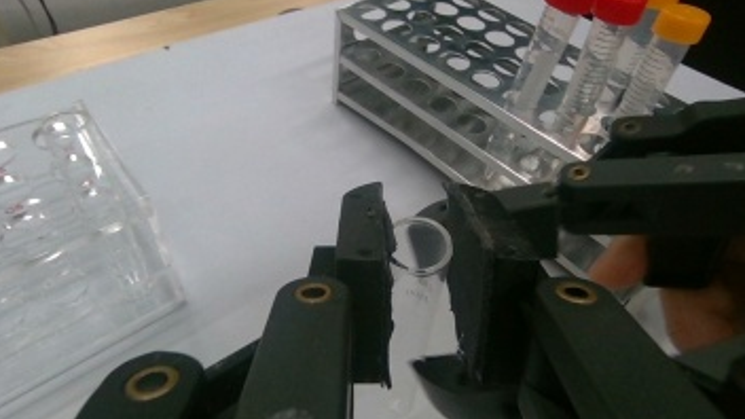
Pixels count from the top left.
What's the minimum gripper opening that fits around the orange cap seen at (x=680, y=22)? 2.0 cm
How far is the orange cap seen at (x=680, y=22) from me, looking through this camera? 20.7 cm
